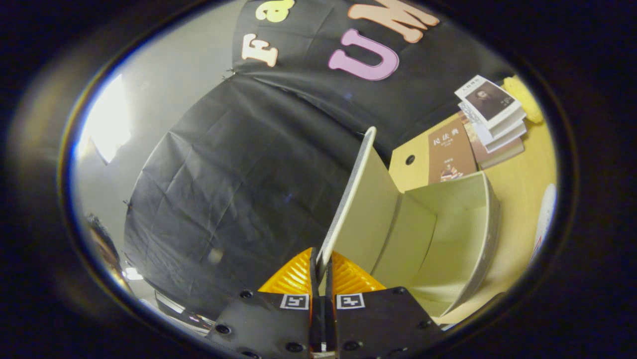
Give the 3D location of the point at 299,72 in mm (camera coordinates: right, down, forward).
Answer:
(-134, -761, 730)

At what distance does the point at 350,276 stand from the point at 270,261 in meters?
0.733

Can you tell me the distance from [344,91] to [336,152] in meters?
0.412

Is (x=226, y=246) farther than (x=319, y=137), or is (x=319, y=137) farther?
(x=319, y=137)

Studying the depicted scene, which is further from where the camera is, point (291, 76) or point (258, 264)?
point (291, 76)

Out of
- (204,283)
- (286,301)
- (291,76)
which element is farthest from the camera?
(291,76)

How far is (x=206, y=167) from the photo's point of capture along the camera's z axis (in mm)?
718

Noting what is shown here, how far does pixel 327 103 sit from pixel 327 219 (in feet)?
2.491

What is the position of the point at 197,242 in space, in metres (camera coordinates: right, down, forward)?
(-0.645, 0.332, 0.612)

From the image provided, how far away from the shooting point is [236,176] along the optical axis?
29.39 inches

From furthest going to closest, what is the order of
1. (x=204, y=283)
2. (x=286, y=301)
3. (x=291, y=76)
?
1. (x=291, y=76)
2. (x=204, y=283)
3. (x=286, y=301)

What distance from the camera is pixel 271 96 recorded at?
2.822ft

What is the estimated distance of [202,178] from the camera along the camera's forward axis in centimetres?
70.1

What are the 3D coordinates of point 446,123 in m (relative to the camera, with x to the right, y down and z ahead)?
(0.478, -0.277, 0.450)

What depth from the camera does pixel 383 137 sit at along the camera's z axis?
3.021 feet

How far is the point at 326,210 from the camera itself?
81.0cm

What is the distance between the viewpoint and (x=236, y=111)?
2.709 feet

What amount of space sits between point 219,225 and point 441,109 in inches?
50.20

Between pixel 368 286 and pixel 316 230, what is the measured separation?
718 mm

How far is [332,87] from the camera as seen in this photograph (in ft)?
2.490

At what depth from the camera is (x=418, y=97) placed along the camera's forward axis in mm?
577

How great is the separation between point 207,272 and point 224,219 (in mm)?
374
